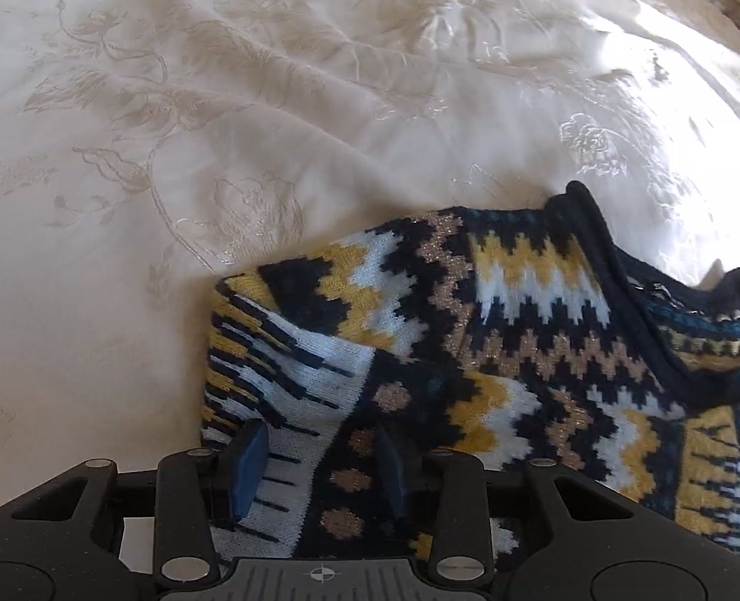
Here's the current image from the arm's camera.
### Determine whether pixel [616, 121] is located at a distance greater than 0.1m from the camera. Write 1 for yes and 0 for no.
1

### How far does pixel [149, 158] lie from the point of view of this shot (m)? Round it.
0.18m or so.

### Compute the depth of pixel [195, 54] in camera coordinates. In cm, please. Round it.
Maybe 24cm.

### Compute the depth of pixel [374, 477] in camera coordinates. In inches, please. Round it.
The camera is 5in from pixel [374, 477].

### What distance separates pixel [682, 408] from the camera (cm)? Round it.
Estimated at 19cm.

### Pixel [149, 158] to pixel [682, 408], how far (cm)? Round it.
approx 28cm

